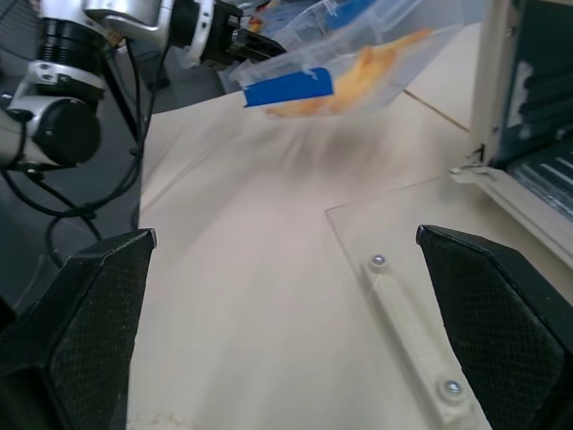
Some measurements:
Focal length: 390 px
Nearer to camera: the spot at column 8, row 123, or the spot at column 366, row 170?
the spot at column 8, row 123

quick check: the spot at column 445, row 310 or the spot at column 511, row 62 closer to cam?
the spot at column 445, row 310

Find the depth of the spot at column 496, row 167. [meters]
0.330 m

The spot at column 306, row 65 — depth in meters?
0.315 m

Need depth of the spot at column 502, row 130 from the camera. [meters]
0.312 m

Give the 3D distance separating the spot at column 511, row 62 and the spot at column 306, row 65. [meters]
0.150 m

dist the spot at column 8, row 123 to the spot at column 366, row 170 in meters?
0.338 m

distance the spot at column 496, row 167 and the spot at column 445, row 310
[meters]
0.284 m

